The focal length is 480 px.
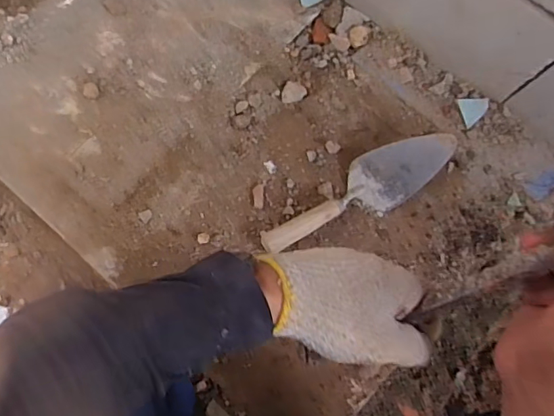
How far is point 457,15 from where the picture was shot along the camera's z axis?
0.738 m

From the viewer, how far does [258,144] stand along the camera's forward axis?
771mm

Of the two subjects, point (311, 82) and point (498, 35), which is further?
point (311, 82)

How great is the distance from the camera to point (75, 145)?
73.2cm

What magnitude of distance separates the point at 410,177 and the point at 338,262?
0.429 meters

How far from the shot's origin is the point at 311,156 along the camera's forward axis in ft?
2.534

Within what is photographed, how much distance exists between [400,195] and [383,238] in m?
0.070

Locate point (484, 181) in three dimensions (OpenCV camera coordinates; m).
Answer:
(0.316, -0.044, 0.800)

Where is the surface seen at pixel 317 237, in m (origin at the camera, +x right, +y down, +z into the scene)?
(0.056, 0.042, 0.736)

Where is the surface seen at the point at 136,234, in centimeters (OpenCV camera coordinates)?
(-21.2, 3.8, 70.0)

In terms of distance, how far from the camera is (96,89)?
75.4 centimetres

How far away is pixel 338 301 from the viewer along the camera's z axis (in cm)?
33.9

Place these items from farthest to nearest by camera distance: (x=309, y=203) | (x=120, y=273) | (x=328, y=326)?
1. (x=309, y=203)
2. (x=120, y=273)
3. (x=328, y=326)

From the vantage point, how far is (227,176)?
0.748 meters

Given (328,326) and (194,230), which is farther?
(194,230)

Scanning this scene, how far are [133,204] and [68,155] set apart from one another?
0.137m

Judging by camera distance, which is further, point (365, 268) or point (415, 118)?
point (415, 118)

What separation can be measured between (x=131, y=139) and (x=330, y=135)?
12.47 inches

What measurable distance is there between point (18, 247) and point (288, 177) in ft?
1.589

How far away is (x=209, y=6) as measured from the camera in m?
0.818

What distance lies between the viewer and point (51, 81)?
755 millimetres

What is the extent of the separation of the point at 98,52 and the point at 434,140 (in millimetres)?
555

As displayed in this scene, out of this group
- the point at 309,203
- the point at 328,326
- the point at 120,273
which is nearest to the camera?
the point at 328,326
